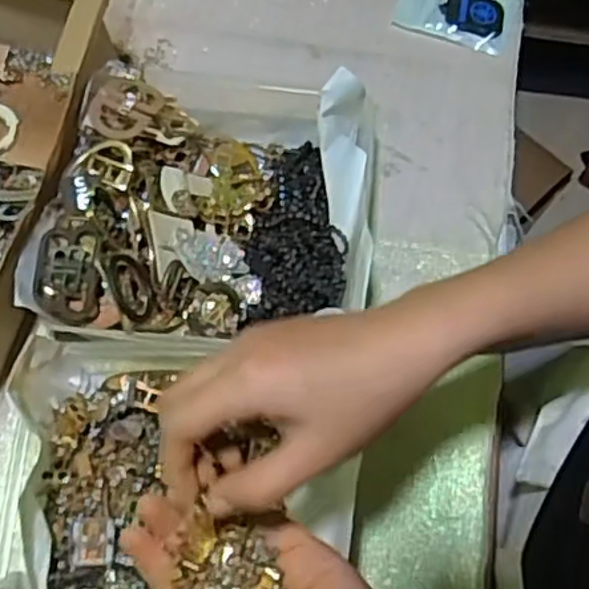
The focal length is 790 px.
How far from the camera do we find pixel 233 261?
0.54 meters

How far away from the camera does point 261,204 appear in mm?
557

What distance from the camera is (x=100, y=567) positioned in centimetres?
46.5

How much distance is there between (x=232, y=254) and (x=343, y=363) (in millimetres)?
231

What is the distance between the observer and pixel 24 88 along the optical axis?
59.6 cm

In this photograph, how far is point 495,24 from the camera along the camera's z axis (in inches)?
24.48

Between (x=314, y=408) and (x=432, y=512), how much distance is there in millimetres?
221

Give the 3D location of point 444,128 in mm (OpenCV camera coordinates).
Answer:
(118, -131, 601)

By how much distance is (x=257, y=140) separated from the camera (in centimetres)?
58.8

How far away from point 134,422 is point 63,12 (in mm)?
291

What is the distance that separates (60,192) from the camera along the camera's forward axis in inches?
19.20

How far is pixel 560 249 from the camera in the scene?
363 mm

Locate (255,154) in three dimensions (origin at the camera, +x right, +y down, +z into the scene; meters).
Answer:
(-0.029, -0.108, 0.592)

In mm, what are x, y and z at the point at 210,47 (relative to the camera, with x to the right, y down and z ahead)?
(-68, -203, 623)

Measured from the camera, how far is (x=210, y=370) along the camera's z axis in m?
0.34
